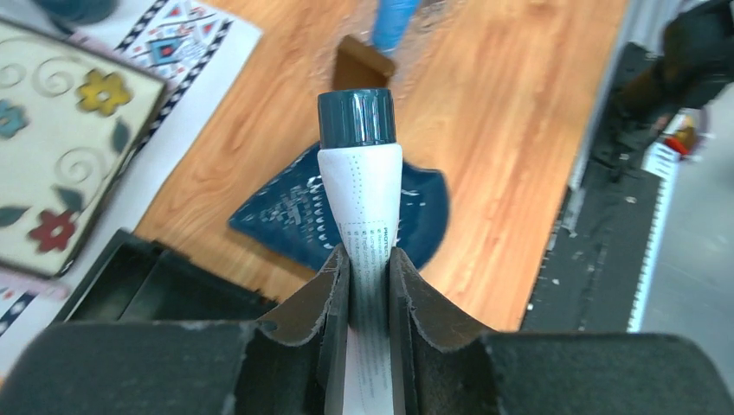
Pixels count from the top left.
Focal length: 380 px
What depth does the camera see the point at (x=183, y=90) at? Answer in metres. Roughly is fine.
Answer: 0.40 m
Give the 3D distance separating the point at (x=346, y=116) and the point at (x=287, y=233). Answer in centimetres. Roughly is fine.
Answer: 25 cm
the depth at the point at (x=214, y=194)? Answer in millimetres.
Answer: 378 mm
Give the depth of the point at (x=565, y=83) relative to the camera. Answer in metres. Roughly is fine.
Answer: 0.49 m
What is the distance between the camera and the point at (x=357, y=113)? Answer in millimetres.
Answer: 121 mm
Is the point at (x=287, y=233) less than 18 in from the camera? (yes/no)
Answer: yes
